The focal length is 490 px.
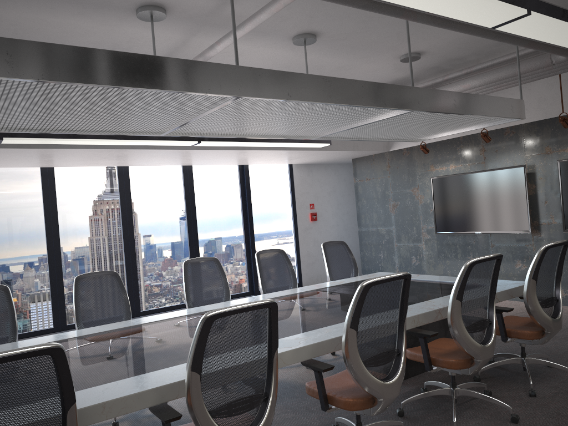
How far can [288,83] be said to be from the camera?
325 cm

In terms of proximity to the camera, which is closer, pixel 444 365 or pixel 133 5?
pixel 444 365

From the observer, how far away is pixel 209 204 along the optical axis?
29.7 feet

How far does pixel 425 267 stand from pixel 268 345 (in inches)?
260

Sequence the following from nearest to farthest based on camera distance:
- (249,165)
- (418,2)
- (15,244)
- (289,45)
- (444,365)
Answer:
1. (418,2)
2. (444,365)
3. (289,45)
4. (15,244)
5. (249,165)

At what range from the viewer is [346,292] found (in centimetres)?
473

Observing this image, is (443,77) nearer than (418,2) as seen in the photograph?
No

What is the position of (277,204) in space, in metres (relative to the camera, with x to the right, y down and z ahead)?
(-0.13, -0.17, 9.83)

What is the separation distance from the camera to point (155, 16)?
4.16 m

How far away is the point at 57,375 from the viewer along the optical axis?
5.98 feet

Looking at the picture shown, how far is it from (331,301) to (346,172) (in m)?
6.83

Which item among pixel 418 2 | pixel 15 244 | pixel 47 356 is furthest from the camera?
pixel 15 244

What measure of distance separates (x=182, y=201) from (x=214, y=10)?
16.1 ft

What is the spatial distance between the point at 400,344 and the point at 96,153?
16.2 ft

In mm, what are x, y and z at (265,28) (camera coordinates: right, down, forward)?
(-174, -1782, 4739)

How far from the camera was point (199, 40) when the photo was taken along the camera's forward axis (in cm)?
493

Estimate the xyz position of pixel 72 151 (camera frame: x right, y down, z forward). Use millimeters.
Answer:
(-2617, -760, 6099)

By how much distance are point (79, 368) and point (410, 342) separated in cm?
278

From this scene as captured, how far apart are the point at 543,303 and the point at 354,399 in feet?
6.56

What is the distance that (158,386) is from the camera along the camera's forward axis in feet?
7.94

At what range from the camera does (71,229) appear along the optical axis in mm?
7679

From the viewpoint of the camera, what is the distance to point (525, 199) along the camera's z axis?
6852mm

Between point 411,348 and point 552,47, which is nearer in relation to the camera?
point 411,348
